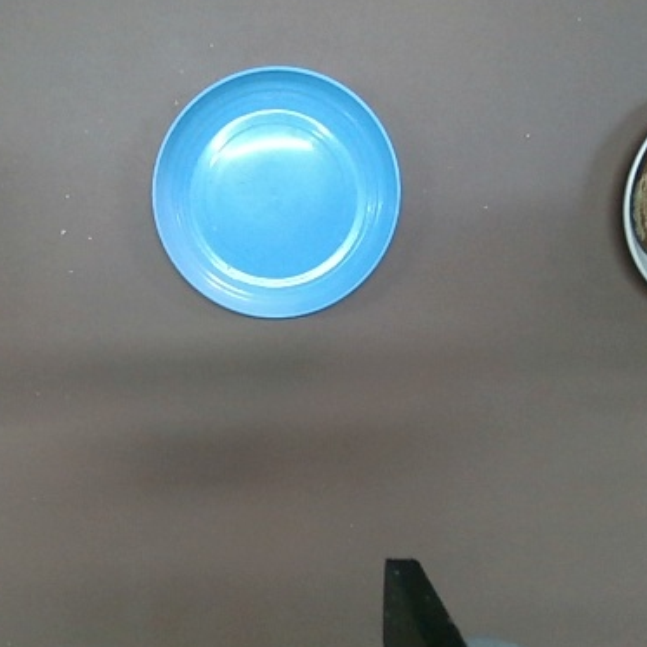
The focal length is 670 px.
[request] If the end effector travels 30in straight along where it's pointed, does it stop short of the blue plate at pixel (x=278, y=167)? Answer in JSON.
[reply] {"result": false}
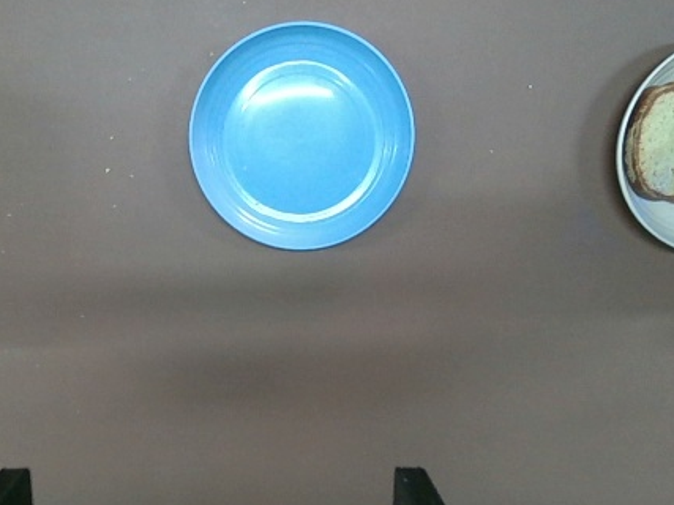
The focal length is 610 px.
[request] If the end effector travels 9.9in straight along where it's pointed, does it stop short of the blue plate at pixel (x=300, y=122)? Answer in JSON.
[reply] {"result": true}
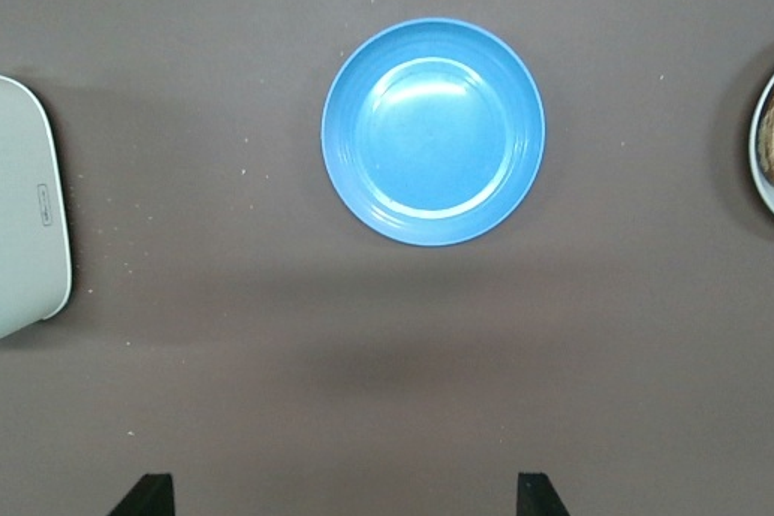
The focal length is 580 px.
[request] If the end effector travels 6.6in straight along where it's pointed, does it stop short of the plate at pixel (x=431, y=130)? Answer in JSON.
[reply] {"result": true}
